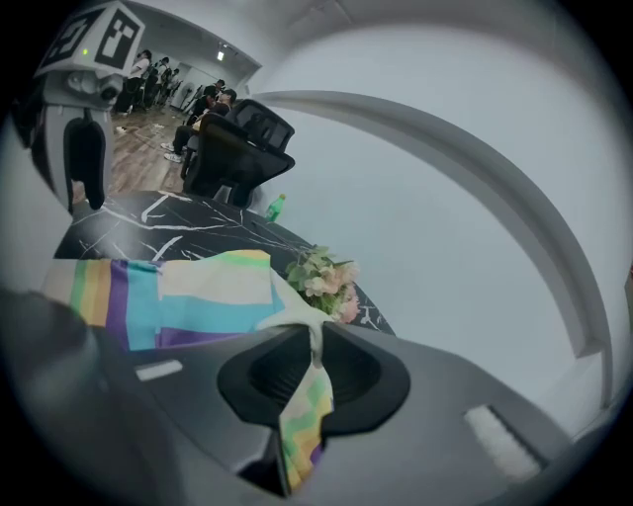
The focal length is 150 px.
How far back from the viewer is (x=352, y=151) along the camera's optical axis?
0.837 meters

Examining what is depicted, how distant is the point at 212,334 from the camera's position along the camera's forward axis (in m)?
0.135

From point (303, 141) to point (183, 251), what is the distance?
4.346 ft

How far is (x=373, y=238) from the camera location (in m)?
0.727

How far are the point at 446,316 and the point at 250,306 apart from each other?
74.7 centimetres

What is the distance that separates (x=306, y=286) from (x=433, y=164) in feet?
2.681

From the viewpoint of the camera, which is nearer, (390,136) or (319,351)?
(319,351)

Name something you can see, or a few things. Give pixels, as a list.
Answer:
- striped cloth [296,415]

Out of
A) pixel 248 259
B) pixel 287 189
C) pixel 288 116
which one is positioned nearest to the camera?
pixel 248 259

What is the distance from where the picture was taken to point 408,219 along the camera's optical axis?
2.085ft

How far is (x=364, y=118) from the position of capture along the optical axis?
0.803 m

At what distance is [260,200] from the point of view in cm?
137.7

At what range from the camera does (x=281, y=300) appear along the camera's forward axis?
0.744 feet

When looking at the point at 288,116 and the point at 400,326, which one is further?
the point at 288,116

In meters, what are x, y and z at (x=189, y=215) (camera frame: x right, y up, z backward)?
(-0.249, 0.063, -0.227)

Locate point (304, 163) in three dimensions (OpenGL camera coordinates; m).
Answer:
(-0.127, 0.668, -1.073)

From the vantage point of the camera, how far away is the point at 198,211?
0.251 m

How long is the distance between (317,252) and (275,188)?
1.148m
